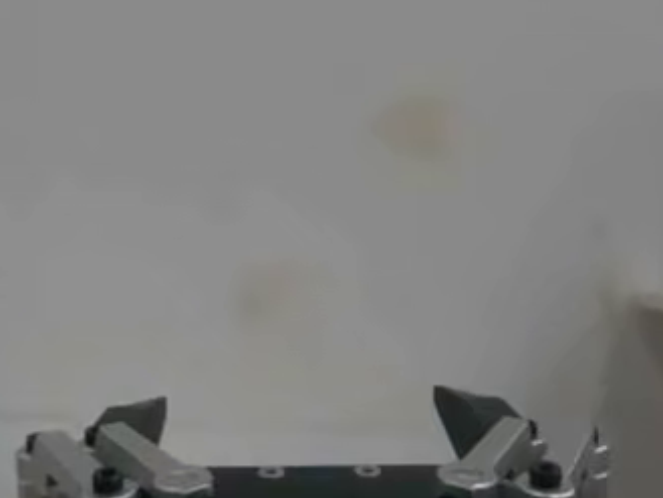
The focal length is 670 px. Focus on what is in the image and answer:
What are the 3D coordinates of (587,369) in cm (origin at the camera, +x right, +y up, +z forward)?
(27.3, -13.0, 74.2)

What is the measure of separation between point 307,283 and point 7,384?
0.33m

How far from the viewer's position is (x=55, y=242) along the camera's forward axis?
66.6 centimetres

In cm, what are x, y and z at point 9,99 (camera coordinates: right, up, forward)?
(-33.1, 15.3, 65.6)

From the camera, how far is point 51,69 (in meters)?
0.66

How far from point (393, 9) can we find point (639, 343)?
1.452 ft

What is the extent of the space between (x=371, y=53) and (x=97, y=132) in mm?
293

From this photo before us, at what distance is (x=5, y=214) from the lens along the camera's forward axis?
0.66 metres

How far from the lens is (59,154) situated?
2.177ft

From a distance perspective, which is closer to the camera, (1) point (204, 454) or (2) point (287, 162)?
(1) point (204, 454)

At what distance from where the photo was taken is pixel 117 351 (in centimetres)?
67.9

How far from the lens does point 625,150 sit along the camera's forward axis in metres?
0.73

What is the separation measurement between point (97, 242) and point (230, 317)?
15.7 cm

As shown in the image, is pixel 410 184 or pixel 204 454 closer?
pixel 204 454

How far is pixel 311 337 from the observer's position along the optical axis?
703 millimetres

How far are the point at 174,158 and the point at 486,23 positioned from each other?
0.35m

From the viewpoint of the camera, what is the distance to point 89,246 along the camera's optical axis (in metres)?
0.67

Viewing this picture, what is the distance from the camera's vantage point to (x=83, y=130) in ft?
2.18

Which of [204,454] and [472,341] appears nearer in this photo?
[204,454]

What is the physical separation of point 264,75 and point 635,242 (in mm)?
432

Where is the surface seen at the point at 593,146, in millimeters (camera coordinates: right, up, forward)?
(274, 109, 729)
